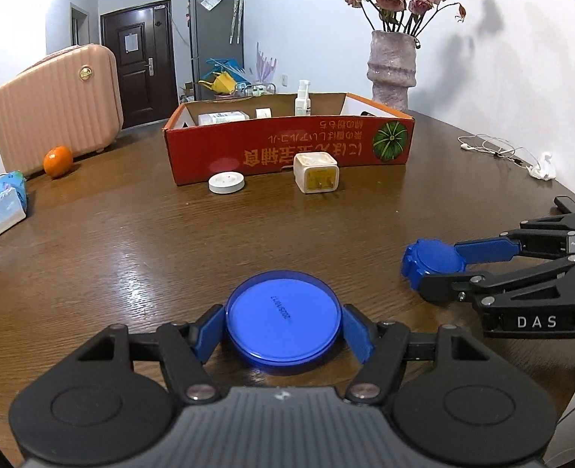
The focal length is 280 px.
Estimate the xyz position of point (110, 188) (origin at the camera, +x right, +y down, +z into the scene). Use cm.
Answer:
(-24.0, -6.3, 32.5)

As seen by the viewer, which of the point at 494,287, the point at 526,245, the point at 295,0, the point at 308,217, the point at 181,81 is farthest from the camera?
the point at 181,81

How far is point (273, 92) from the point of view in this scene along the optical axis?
6.428ft

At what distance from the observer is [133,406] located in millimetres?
47

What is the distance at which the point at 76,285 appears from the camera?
0.18 metres

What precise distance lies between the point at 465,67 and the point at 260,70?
2021 mm

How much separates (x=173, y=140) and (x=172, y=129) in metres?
0.03

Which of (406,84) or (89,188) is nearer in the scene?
(89,188)

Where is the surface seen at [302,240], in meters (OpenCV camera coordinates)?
(0.012, 0.005, 0.231)

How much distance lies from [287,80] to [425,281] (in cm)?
193.7

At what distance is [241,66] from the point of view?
264.3cm

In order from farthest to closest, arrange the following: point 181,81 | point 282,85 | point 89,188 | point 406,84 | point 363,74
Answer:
point 181,81, point 282,85, point 363,74, point 406,84, point 89,188

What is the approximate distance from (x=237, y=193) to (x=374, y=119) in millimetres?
194

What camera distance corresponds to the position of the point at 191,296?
17.9cm

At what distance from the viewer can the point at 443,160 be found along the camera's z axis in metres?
0.41

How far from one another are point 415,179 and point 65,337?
402 mm

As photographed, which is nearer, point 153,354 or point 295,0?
point 153,354

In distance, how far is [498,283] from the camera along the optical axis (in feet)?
0.37

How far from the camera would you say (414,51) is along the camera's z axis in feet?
1.83

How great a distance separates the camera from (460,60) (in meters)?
0.58

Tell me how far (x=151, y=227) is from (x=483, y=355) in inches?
10.51

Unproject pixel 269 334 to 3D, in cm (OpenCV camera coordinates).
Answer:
(-0.9, 5.0, 13.5)
